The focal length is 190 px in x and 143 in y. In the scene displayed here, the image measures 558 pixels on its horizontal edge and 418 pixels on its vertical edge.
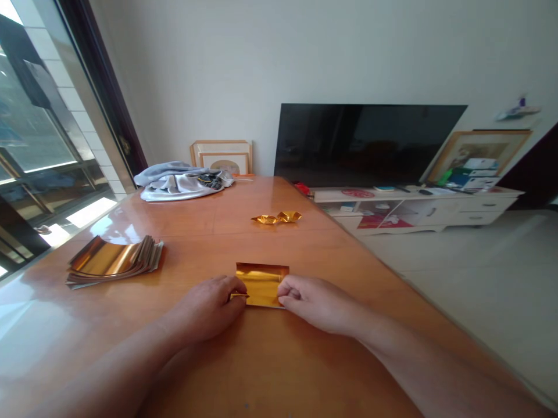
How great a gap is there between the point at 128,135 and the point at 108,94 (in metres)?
0.260

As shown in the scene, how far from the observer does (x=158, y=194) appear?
2.454 feet

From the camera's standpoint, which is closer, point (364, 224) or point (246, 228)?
point (246, 228)

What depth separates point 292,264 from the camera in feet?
1.392

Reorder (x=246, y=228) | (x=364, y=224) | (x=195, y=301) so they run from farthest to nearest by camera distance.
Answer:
(x=364, y=224) → (x=246, y=228) → (x=195, y=301)

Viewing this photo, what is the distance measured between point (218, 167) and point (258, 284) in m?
1.349

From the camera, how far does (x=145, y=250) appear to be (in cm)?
34.5

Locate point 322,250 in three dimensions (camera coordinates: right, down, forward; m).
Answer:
(0.105, 0.138, 0.488)

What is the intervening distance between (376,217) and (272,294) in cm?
210.2

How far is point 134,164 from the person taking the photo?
3.667ft

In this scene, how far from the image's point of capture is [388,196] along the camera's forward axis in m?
1.673

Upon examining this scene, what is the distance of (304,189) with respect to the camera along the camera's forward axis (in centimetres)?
148.4

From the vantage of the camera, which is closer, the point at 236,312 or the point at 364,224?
the point at 236,312

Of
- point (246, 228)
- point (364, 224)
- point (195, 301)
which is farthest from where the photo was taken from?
point (364, 224)

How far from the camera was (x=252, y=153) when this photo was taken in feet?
4.876

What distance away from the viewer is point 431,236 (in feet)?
7.233

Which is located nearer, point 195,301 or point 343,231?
point 195,301

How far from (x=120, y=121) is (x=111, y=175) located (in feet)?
1.707

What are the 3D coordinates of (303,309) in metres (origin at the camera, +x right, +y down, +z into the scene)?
(0.031, 0.182, 0.257)

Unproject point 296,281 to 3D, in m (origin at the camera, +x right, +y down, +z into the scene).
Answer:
(0.025, 0.152, 0.296)

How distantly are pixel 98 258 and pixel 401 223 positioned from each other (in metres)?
2.208

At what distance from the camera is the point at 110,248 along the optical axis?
346mm

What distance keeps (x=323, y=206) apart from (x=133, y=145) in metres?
1.506
